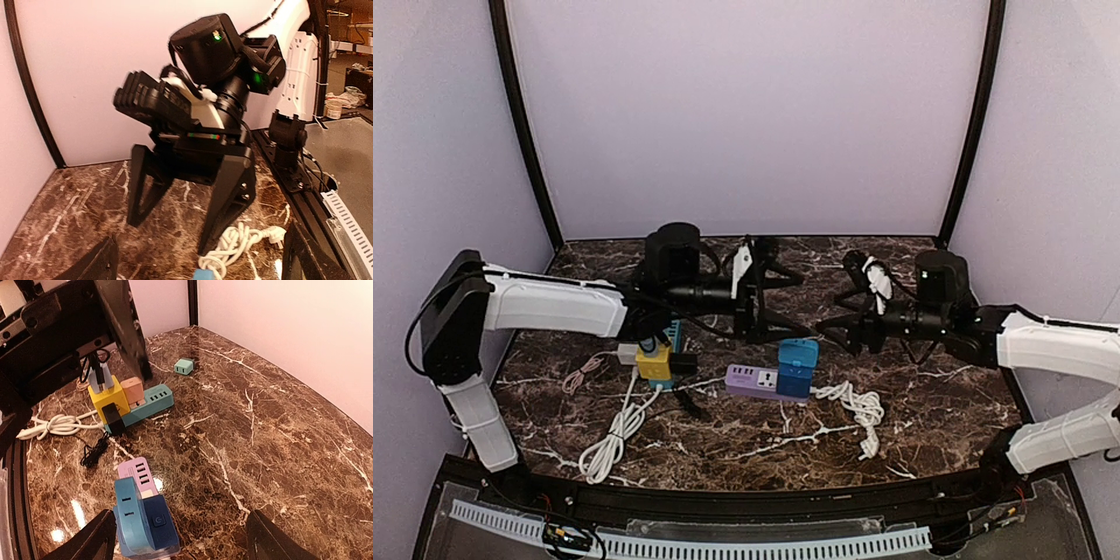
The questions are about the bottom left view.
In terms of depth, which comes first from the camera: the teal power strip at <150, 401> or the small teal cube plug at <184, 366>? the teal power strip
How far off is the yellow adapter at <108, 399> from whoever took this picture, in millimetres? 338 millimetres
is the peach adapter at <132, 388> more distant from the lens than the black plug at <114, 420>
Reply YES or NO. YES
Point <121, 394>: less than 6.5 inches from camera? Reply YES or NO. NO
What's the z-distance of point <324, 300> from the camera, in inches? 13.3 inches
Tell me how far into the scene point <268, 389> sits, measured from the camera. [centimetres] 46.4 centimetres
